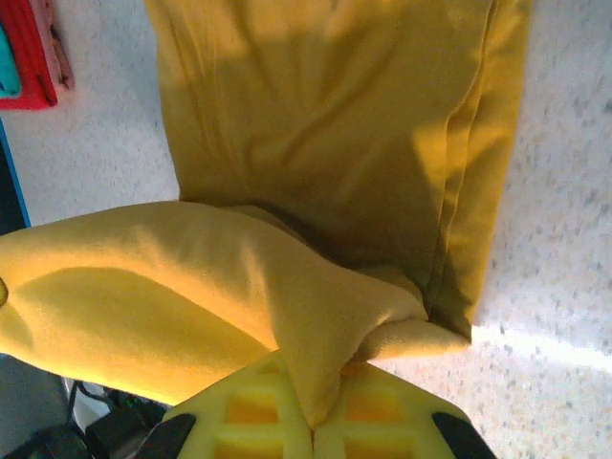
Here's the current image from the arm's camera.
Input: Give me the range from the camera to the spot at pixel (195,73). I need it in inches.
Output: 10.7 inches, roughly.
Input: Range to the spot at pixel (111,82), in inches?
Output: Depth: 13.9 inches.
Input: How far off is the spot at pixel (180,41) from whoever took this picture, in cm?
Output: The camera is 27.0 centimeters from the spot at pixel (180,41).
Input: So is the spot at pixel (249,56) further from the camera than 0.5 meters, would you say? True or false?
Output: False.
